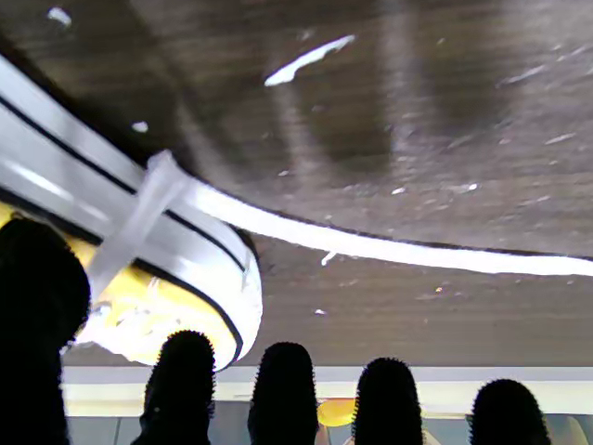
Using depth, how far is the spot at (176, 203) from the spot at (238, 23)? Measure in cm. 7.2cm.
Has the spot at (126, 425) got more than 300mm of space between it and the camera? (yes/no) Yes.
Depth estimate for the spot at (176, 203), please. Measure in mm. 171mm.
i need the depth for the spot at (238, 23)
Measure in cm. 11.7cm.
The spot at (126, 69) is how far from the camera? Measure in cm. 12.9cm.
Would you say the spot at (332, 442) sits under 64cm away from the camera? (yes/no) Yes.
